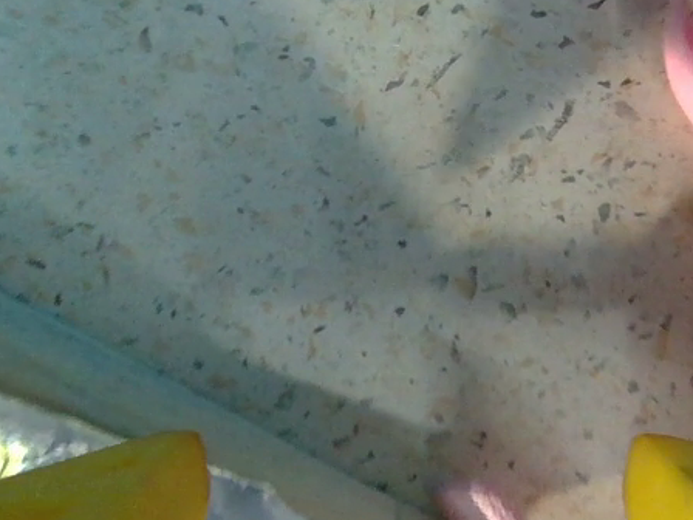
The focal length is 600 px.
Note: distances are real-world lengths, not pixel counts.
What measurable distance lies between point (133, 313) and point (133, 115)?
0.121ft

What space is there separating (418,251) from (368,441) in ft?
0.128

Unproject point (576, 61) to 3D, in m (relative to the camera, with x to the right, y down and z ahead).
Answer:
(0.042, -0.036, 0.106)

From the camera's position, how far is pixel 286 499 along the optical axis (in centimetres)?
10.5

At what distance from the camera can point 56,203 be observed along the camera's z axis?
0.116 m

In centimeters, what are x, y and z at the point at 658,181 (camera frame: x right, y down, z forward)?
(5.9, -1.5, 10.8)

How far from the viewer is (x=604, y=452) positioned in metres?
0.117

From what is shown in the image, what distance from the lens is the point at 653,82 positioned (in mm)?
105

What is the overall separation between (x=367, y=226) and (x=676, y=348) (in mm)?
65

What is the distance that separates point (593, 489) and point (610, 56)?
85 mm

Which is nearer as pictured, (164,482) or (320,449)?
(164,482)

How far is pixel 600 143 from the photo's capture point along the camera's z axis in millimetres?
108

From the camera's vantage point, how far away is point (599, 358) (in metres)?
0.114

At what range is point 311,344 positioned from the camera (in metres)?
0.117

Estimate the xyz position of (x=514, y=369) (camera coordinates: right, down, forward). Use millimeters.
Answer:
(33, 21, 115)

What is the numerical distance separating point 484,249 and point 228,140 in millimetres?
52

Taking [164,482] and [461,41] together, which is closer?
[164,482]

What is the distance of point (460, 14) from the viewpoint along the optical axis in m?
0.106

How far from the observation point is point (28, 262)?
119mm

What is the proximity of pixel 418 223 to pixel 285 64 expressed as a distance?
3.8 centimetres
